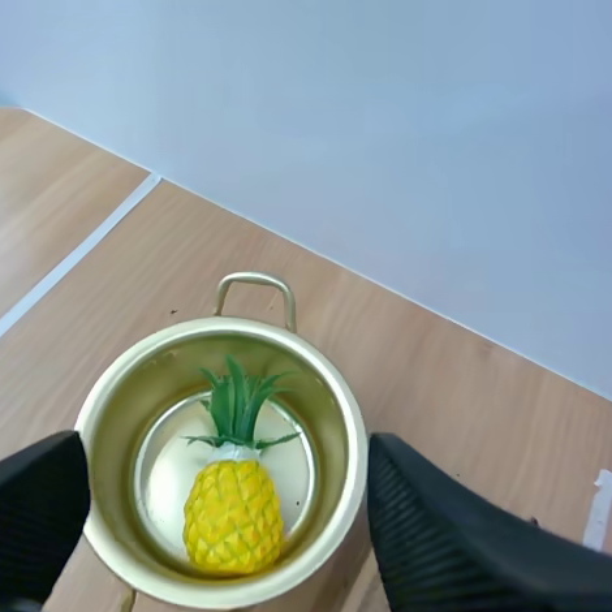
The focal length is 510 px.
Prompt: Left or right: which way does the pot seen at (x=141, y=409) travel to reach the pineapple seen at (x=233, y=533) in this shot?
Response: right

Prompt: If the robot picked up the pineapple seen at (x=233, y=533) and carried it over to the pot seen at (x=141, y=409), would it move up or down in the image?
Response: up

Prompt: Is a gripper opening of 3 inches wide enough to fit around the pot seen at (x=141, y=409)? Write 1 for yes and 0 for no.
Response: 0

